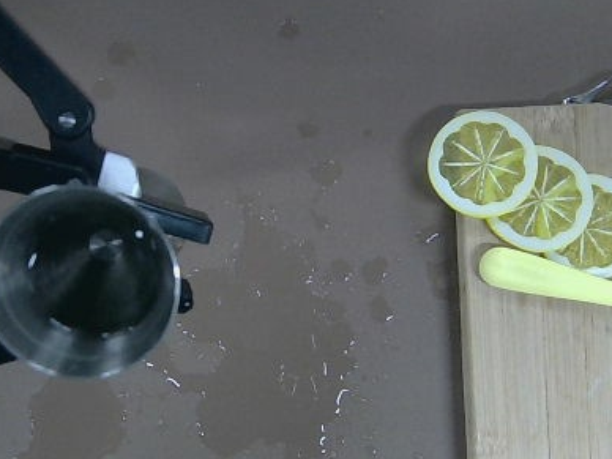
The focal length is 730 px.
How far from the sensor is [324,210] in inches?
16.68

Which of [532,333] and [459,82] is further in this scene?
[459,82]

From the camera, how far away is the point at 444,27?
0.433 metres

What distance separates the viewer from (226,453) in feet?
1.350

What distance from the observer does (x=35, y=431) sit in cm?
41.0

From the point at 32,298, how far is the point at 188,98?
0.232 metres

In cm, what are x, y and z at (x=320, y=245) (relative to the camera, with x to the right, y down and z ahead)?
(0.9, 0.9, 42.2)

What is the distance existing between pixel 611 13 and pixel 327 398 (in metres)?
0.276

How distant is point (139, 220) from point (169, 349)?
21.7 centimetres

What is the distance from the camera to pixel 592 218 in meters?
0.403

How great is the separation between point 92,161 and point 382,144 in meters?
0.217

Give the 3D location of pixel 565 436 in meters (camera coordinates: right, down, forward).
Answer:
(0.143, 0.114, 0.399)

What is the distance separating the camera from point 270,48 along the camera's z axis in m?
0.431

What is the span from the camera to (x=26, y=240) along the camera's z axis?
0.212m

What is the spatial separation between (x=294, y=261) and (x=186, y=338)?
0.251 ft

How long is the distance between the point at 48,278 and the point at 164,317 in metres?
0.041

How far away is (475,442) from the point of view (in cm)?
39.9

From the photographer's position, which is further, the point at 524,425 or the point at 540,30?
the point at 540,30

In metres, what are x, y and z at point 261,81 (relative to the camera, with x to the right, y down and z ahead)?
(-0.026, -0.086, 0.429)

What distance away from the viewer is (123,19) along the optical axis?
430 millimetres

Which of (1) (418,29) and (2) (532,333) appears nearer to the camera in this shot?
(2) (532,333)
